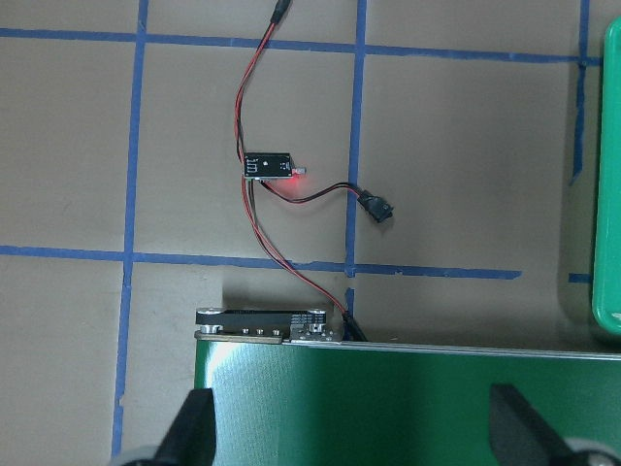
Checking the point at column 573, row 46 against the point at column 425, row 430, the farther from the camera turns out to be the point at column 573, row 46.
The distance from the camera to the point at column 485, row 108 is 49.3 cm.
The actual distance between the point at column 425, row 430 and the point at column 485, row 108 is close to 33.9 cm.
